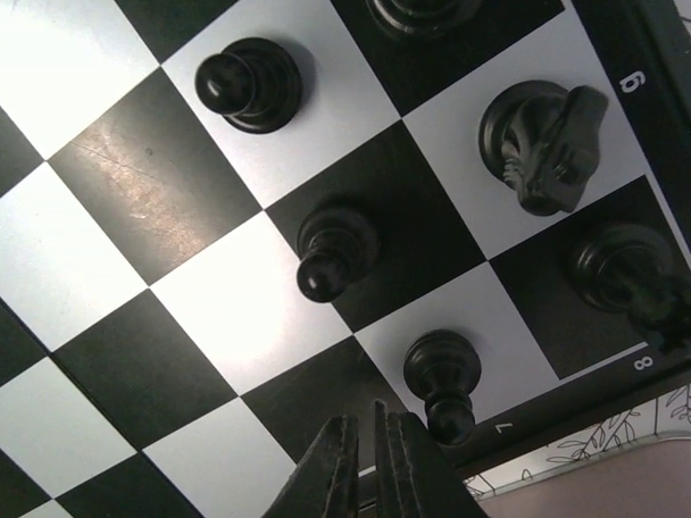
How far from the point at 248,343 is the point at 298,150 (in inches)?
1.70

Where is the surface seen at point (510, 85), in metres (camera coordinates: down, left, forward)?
(-0.030, -0.029, 0.083)

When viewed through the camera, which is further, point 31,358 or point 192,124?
point 31,358

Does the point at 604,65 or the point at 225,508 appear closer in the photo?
the point at 604,65

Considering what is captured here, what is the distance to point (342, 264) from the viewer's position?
7.8 cm

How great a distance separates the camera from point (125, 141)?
3.76 inches

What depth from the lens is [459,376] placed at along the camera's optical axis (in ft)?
0.309

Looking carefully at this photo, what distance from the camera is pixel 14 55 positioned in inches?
3.66

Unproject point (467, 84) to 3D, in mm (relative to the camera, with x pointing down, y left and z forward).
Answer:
(-30, -21, 84)

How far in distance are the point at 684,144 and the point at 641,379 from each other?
0.157 feet

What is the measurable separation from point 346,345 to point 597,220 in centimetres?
5.5

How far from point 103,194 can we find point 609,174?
0.097 m

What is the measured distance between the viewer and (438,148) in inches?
3.46

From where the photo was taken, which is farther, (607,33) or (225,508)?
(225,508)

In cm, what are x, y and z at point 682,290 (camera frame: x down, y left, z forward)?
(0.4, -4.7, 6.5)

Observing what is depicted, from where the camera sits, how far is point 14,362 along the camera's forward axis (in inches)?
4.59

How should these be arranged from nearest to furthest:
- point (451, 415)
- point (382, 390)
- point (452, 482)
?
point (452, 482), point (451, 415), point (382, 390)

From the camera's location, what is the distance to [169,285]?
0.104 m

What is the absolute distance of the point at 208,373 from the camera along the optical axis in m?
0.111

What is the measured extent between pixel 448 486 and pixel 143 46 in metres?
0.088

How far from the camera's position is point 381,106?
0.087 m

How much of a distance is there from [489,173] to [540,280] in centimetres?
2.4

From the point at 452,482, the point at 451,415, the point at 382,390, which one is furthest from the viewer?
the point at 382,390
